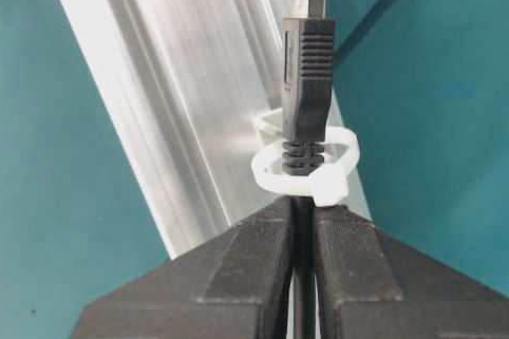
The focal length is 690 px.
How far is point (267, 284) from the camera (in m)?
0.104
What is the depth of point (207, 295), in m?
0.096
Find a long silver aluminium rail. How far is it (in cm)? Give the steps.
Location: (174, 11)
Opposite edges: (100, 94), (280, 18)
Span in pixels = sqrt((280 - 100)^2 + (94 - 18)^2) = 195 px
True span: about 5.1 cm
Depth = focal length * true span / span in pixels = 690 * 5.1 / 195 = 18.0 cm
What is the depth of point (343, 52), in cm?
21.7
